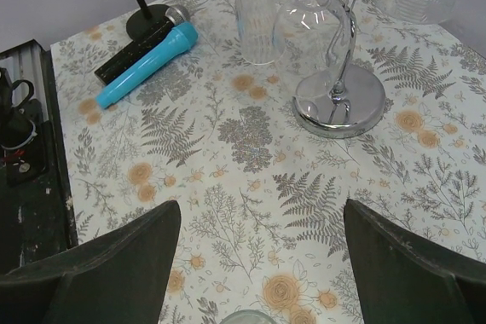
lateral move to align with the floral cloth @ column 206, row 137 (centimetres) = left: 9.5
